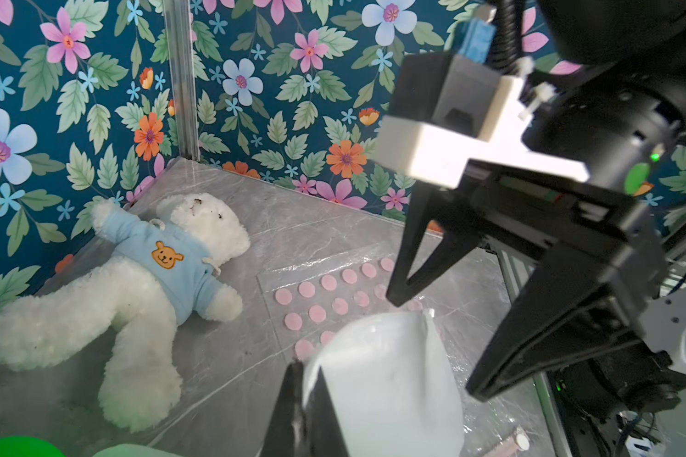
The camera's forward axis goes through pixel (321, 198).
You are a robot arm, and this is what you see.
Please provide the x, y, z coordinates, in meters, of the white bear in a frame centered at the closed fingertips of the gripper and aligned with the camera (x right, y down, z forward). (-0.215, 0.051, 0.262)
